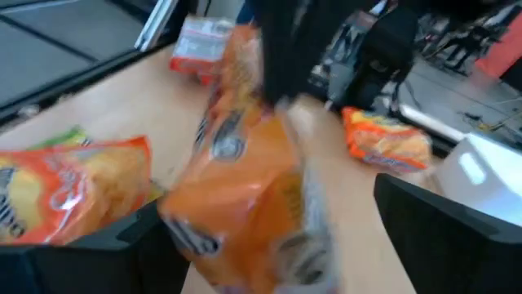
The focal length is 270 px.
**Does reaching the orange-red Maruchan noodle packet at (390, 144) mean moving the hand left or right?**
Right, judging by the image.

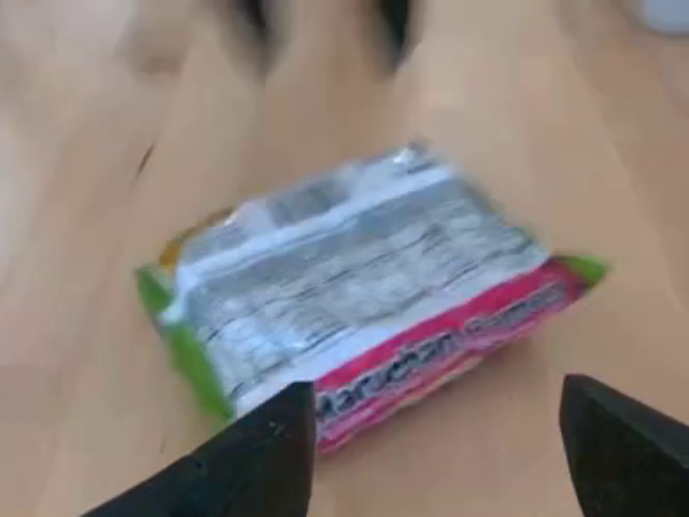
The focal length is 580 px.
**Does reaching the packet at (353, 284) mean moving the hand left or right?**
Left, judging by the image.

